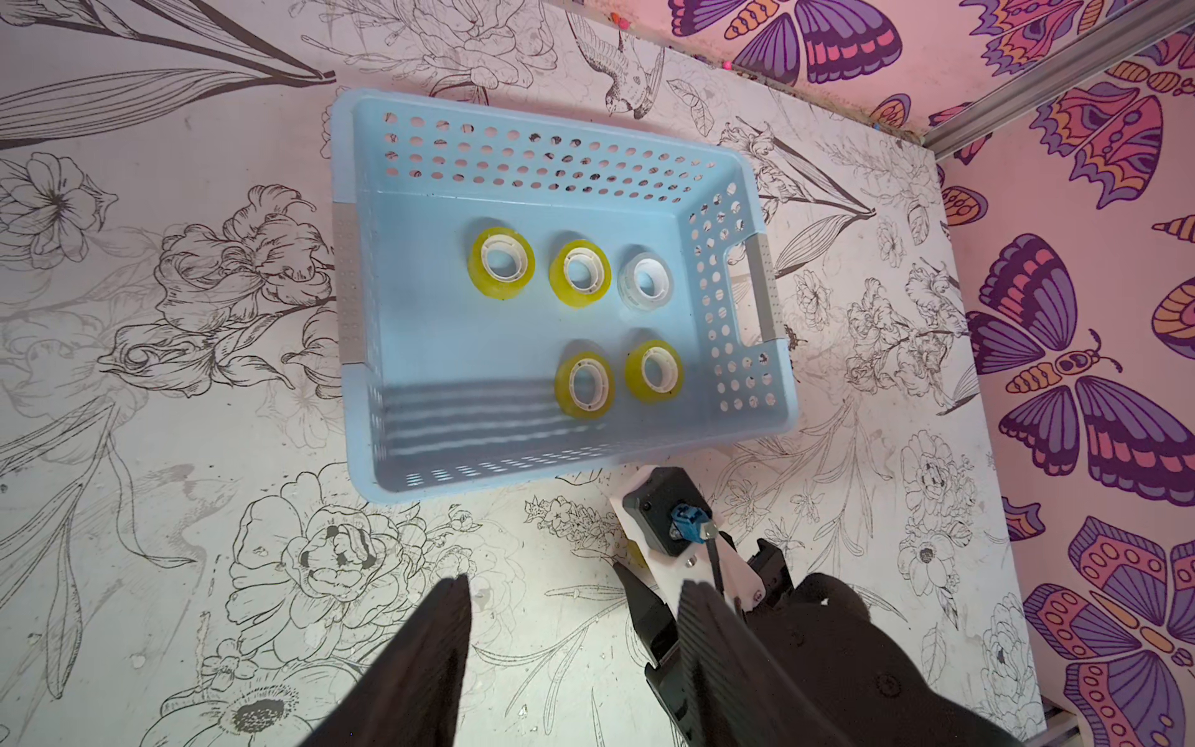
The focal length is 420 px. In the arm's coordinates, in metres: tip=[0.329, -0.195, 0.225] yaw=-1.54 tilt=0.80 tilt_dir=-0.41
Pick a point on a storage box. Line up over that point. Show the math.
Storage box: pixel (537, 150)
Going straight down, the gripper lands at: (454, 518)
Error right in the picture ≈ 0.033 m
Error up in the picture ≈ 0.231 m
Picture right, in the arm's axes = (cos(yaw), sin(yaw)) = (cos(-1.54), sin(-1.54)) = (0.031, -1.000)
Picture up, in the arm's axes = (-sin(yaw), cos(yaw)) = (1.000, 0.031)
Move = error right * picture right + error up * picture up = 0.033 * (0.031, -1.000) + 0.231 * (1.000, 0.031) = (0.232, -0.026) m
New position = tip + move = (0.329, -0.195) + (0.232, -0.026) = (0.561, -0.221) m
Distance to move = sqrt(0.232^2 + (-0.026)^2) = 0.233 m
Lined up before the move (within 0.02 m)? 0.233 >= 0.02, so no
